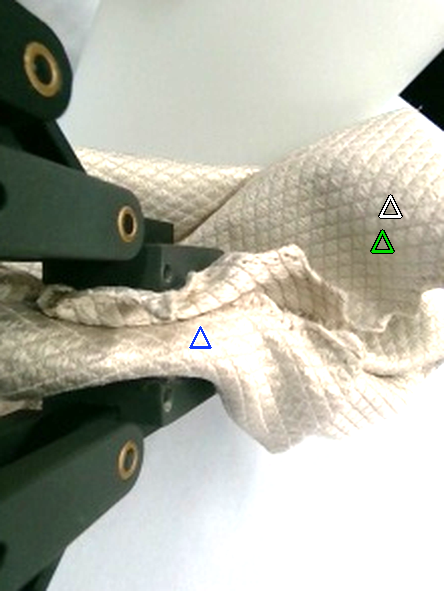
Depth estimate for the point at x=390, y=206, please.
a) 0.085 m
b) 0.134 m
a
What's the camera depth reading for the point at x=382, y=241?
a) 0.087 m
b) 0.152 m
a
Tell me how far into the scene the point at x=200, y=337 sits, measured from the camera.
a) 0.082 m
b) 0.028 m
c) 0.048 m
a
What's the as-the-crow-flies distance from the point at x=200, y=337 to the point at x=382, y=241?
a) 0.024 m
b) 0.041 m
b
